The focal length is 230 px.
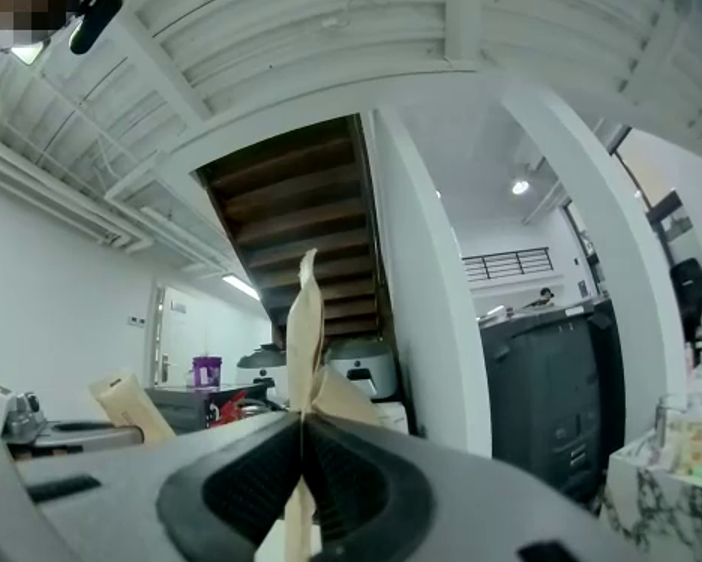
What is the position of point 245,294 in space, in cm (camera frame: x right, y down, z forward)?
(-190.3, 22.4, 378.7)

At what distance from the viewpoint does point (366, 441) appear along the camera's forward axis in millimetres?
80

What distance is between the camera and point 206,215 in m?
1.797

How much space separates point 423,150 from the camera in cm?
420.8

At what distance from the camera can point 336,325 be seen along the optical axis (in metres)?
2.582

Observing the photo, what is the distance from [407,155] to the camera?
1.101 meters

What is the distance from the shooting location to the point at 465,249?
6.583 m

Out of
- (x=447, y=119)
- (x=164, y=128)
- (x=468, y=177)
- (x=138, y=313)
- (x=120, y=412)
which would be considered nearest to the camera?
(x=120, y=412)

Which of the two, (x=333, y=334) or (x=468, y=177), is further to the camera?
(x=468, y=177)

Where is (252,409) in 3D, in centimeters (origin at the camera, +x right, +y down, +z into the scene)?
(-41.4, 56.3, 82.6)

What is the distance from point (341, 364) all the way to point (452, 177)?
5145mm

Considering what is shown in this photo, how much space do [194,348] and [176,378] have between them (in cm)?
48.8

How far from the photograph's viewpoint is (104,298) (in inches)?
55.52

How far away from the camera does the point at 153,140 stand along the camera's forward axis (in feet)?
3.756

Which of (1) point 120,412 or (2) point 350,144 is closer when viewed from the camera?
(1) point 120,412

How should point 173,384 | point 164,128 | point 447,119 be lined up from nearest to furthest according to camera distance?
point 164,128 < point 173,384 < point 447,119

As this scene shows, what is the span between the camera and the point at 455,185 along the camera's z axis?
5196mm

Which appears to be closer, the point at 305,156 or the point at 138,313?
the point at 305,156

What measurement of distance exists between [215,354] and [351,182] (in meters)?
2.922

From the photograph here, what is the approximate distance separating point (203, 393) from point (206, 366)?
273 millimetres

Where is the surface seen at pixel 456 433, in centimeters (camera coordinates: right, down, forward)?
(44.4, 58.8, 76.6)

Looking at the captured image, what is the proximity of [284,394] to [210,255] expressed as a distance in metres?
1.927

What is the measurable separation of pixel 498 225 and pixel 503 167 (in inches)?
79.54
